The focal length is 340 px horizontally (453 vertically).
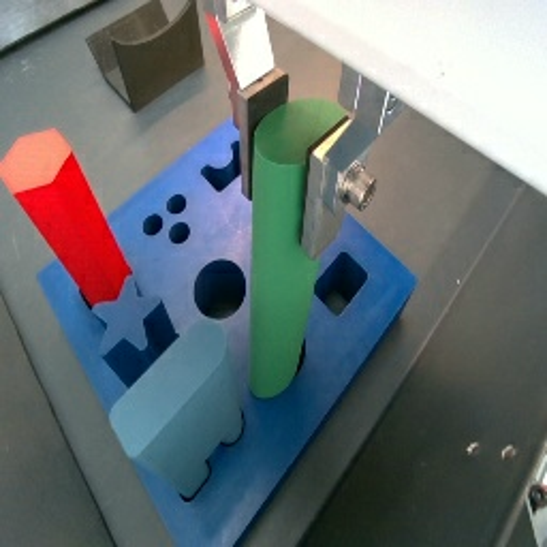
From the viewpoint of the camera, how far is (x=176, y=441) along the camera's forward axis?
0.490 feet

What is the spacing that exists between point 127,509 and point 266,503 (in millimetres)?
112

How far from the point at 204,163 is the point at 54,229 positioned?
0.159 meters

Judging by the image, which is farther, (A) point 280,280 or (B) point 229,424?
(B) point 229,424

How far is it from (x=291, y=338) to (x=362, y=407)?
4.78 inches

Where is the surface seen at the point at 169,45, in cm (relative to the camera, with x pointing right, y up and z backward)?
(-12.8, 22.8, -43.8)

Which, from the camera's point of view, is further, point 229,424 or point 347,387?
point 347,387

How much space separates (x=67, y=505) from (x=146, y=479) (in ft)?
0.235

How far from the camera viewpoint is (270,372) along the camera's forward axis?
22.1cm

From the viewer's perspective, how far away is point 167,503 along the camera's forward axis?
21.2cm

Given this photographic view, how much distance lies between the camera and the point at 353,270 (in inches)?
11.57

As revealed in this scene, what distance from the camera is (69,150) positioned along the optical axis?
0.199 meters

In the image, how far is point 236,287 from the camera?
1.022ft

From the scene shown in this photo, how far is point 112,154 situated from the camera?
16.32 inches

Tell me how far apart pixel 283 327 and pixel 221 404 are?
4.6 centimetres

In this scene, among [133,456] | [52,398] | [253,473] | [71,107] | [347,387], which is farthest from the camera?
[71,107]

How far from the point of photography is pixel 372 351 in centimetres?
27.0

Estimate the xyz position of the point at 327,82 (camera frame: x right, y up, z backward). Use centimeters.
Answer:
(8.6, 20.5, -47.1)

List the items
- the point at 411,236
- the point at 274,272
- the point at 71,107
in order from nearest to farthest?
the point at 274,272 → the point at 411,236 → the point at 71,107

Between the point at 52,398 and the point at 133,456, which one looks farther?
the point at 52,398

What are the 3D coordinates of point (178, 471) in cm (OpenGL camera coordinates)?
(-4.6, -7.5, -17.1)

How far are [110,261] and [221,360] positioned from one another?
0.496ft

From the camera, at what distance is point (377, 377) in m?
0.294
